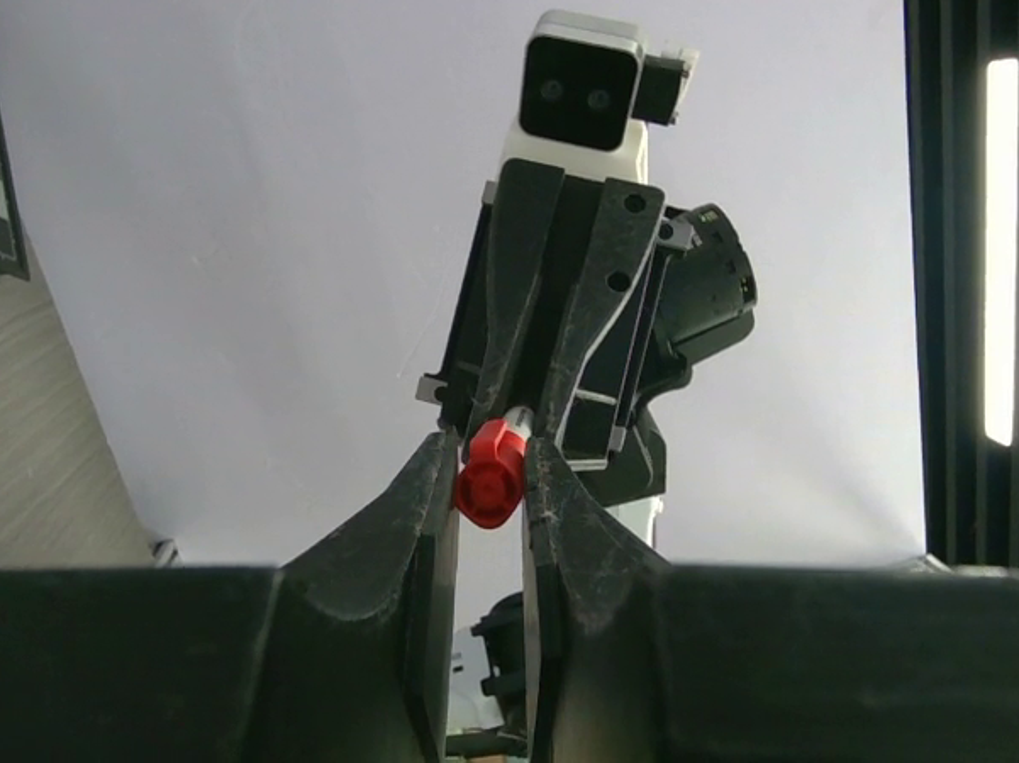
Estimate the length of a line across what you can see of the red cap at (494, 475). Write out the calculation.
Physical size: about 1.9 cm
Opposite edges: (477, 524), (511, 428)
Apparent size = sqrt((511 - 477)^2 + (524 - 428)^2) = 102 px
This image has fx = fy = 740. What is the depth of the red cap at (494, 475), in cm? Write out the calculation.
Distance from the camera = focal length * physical size / apparent size = 740 * 1.9 / 102 = 13.8 cm
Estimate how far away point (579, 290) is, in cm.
22.7
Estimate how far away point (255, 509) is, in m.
0.842
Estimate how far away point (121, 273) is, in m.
0.746
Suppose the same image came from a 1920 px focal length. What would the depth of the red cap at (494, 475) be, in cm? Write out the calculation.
Distance from the camera = focal length * physical size / apparent size = 1920 * 1.9 / 102 = 35.8 cm
